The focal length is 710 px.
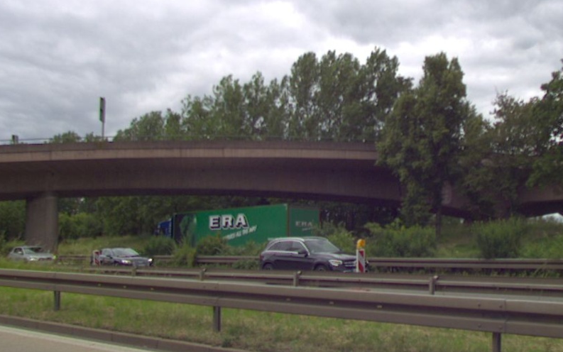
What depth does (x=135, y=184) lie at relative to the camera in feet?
180

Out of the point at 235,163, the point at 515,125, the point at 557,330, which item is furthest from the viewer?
the point at 235,163

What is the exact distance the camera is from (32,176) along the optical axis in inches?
2157

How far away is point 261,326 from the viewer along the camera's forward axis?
9789mm

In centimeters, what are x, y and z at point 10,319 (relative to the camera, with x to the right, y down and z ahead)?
(-446, 231, 1187)

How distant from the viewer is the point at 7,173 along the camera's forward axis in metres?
53.7

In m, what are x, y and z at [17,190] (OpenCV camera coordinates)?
(-19.97, 1.13, 55.17)

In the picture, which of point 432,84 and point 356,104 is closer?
point 432,84

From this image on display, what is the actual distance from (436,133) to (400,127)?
3.01m

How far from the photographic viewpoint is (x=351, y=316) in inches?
295

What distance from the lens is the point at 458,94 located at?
48.5 meters

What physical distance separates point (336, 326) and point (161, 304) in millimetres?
2452

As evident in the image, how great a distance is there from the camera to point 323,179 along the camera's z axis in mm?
57675

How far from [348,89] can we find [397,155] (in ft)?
74.7

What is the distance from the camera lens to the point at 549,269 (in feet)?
68.7

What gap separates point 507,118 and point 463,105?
3645mm

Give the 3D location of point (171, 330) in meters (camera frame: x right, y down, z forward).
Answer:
(-1.48, 2.04, 9.60)

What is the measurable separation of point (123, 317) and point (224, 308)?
2.56 meters

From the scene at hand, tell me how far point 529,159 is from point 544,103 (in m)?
4.99

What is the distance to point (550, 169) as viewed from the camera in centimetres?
4010

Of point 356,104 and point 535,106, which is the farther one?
point 356,104

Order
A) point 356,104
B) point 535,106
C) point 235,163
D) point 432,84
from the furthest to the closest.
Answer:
point 356,104 → point 235,163 → point 432,84 → point 535,106

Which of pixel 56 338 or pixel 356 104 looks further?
pixel 356 104
